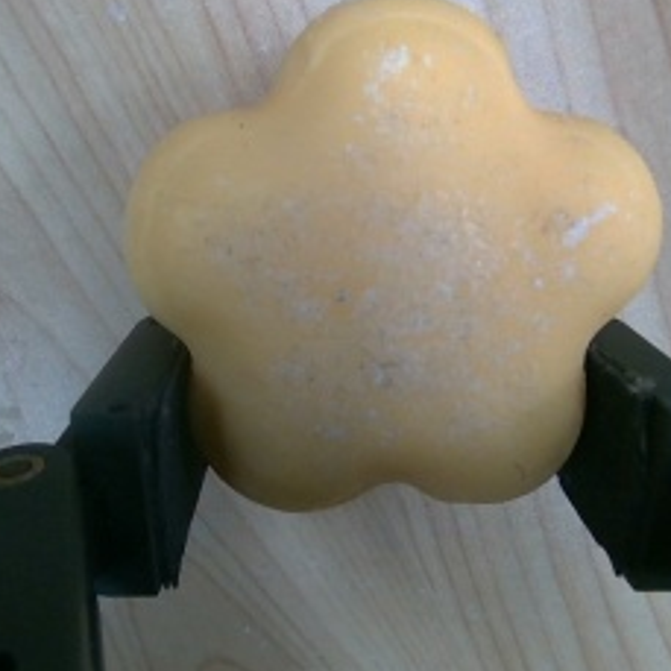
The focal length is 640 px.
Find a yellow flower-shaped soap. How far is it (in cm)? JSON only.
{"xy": [394, 227], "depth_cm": 6.8}
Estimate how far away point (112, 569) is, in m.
0.07
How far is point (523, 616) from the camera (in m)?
0.12
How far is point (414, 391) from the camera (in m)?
0.07
